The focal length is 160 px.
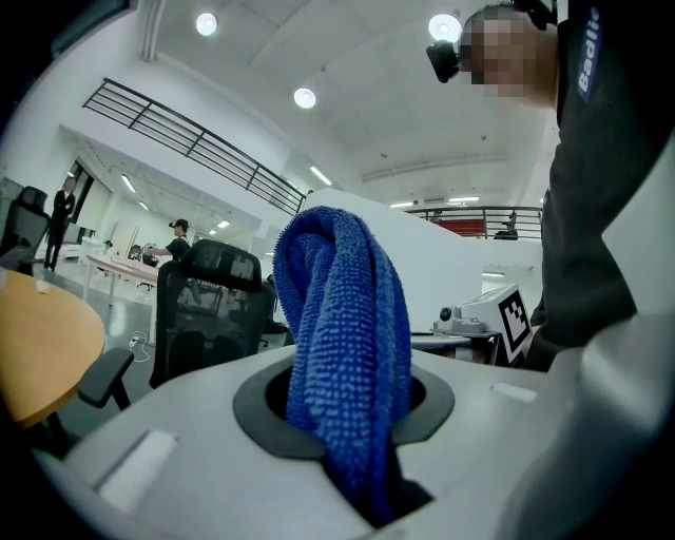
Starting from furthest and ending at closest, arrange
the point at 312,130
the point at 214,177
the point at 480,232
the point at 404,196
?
the point at 404,196 > the point at 312,130 > the point at 480,232 > the point at 214,177

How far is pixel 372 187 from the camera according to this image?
638.5 cm

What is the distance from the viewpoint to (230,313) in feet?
1.979

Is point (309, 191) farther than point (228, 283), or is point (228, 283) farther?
point (309, 191)

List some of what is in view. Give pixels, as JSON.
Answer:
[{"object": "blue cloth", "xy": [343, 349]}]

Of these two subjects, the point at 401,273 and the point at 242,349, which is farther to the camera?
the point at 401,273

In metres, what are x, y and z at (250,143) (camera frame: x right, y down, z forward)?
(-2.209, -3.007, 3.053)

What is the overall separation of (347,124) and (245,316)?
538.9cm

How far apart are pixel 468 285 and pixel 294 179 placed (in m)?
6.195

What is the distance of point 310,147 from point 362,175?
256.1 cm

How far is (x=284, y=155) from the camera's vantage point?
3875 millimetres

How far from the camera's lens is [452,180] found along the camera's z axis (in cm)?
466.8

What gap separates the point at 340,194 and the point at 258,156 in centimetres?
233.3

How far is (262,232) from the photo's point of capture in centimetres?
342.4

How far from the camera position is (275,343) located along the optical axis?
97.57 inches

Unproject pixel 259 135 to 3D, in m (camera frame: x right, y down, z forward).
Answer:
(-2.087, -3.401, 3.205)

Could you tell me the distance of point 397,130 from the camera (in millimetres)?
3573

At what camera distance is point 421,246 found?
2120mm
